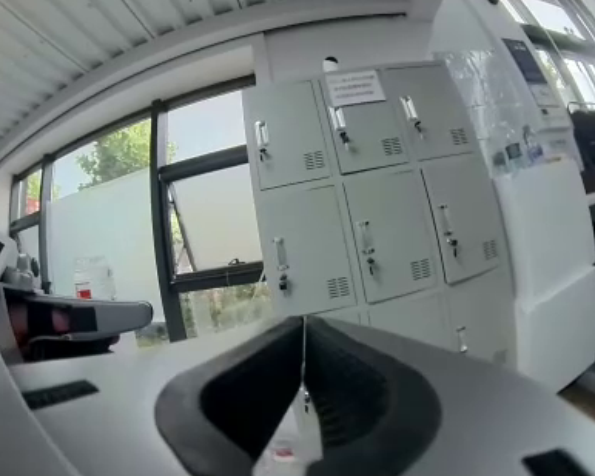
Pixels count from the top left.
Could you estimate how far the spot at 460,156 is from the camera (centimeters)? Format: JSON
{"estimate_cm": 73.7}
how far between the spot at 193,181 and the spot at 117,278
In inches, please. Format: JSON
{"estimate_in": 43.3}
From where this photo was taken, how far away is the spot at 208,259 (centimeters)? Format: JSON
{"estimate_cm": 170.5}
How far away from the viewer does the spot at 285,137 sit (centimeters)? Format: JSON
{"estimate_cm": 80.7}
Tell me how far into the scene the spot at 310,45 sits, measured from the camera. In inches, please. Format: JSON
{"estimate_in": 50.2}
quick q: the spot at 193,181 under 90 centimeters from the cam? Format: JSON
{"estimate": false}
